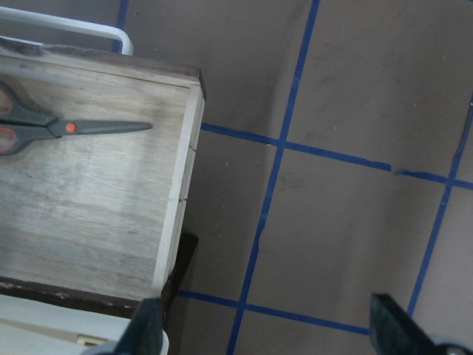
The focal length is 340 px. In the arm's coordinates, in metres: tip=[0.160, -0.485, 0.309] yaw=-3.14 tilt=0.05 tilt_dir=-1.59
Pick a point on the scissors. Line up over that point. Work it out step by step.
Scissors: at (24, 126)
Going straight down, the gripper lands at: (248, 208)
Gap right in the picture ≈ -0.230 m
Gap up in the picture ≈ 0.107 m
Picture right, in the arm's axes = (cos(yaw), sin(yaw)) = (cos(-3.14), sin(-3.14)) = (-1.000, -0.002)
Picture up, in the arm's axes = (-sin(yaw), cos(yaw)) = (0.002, -1.000)
Move = gap right * picture right + gap up * picture up = -0.230 * (-1.000, -0.002) + 0.107 * (0.002, -1.000) = (0.230, -0.107) m
Target = tip + move = (0.160, -0.485) + (0.230, -0.107) = (0.390, -0.592) m
Distance to move = sqrt(0.230^2 + (-0.107)^2) = 0.254 m
Lined up to begin with (within 0.02 m)? 0.254 >= 0.02, so no
